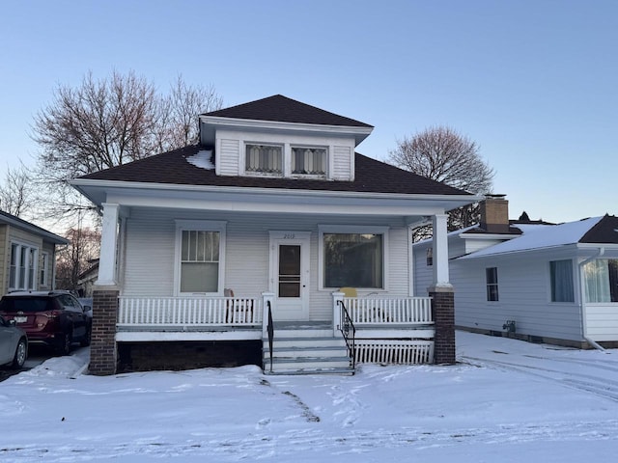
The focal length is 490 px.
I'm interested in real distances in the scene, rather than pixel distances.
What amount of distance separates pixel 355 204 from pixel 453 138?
91.0 feet

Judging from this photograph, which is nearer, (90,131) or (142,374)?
(142,374)

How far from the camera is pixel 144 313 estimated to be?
430 inches

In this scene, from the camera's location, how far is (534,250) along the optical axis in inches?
571

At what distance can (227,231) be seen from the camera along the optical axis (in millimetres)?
12312

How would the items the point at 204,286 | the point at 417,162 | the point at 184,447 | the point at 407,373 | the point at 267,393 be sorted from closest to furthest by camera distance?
the point at 184,447
the point at 267,393
the point at 407,373
the point at 204,286
the point at 417,162

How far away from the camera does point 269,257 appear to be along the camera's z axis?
1245cm

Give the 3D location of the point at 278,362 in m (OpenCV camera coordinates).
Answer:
(-0.60, 2.59, 9.73)

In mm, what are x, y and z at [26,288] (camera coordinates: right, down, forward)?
(-10034, 2041, 17453)

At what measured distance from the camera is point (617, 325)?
13.7 meters

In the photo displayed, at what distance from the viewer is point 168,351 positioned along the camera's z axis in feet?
35.3

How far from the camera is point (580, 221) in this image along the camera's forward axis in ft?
53.5

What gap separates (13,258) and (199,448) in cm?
1399

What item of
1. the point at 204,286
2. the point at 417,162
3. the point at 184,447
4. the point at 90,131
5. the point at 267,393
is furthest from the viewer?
the point at 417,162

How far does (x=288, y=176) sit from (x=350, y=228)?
2.25 m

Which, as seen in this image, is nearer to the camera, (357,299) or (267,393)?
(267,393)

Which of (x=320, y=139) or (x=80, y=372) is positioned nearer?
(x=80, y=372)

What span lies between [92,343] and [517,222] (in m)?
20.4

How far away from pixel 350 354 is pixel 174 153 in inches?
253

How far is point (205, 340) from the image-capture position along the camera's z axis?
10578 mm

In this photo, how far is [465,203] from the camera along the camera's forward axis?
11.4m

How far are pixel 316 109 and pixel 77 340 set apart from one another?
28.8ft

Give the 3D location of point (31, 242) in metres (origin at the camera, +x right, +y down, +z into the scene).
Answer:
(-10.00, 0.40, 17.70)
